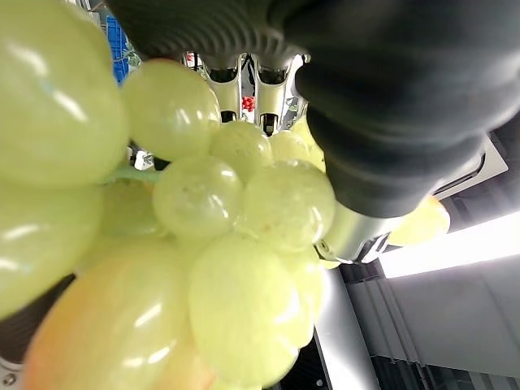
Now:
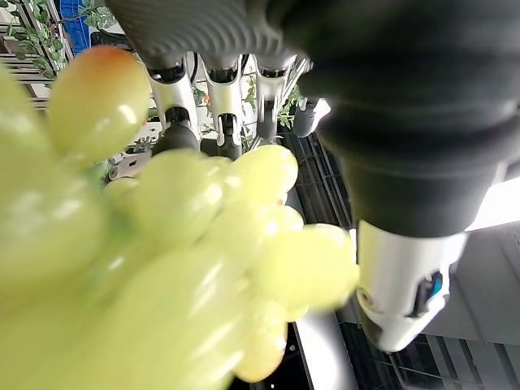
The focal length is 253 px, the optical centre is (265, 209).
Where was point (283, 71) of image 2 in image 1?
on the gripper
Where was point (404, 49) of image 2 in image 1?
on the gripper
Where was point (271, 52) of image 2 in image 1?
on the gripper
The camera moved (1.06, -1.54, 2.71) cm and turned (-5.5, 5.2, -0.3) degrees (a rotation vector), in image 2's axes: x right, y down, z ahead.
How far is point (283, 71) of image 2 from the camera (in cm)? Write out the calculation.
Match in image 1: it moves with the camera, so can't triangulate
Depth by eye ≈ 13.0 cm
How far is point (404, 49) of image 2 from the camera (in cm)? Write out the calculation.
Match in image 1: it moves with the camera, so can't triangulate
Depth by eye ≈ 4.9 cm
